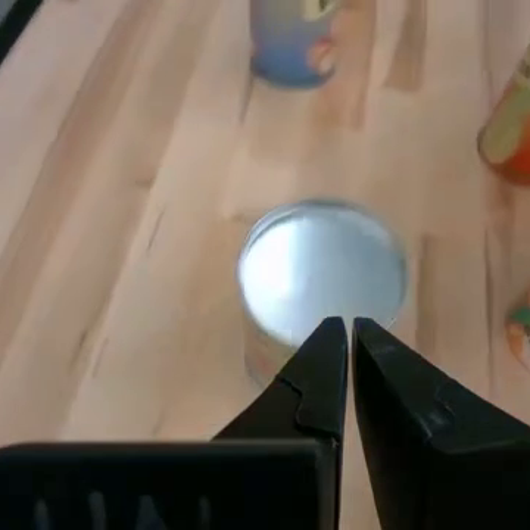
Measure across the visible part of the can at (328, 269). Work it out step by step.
Actual size ≈ 6.5 cm
Edge pixels: (245, 306), (396, 239)
Apparent size = √((396 - 245)² + (306 - 239)²) = 165 px
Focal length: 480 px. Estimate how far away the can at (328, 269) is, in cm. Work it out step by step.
Distance from the camera = focal length · actual size / apparent size = 480 · 6.5 / 165 = 18.9 cm
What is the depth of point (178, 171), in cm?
32.1
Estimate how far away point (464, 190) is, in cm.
33.3
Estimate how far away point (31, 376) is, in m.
0.251
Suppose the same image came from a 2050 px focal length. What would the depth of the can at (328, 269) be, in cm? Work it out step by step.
Distance from the camera = focal length · actual size / apparent size = 2050 · 6.5 / 165 = 80.8 cm
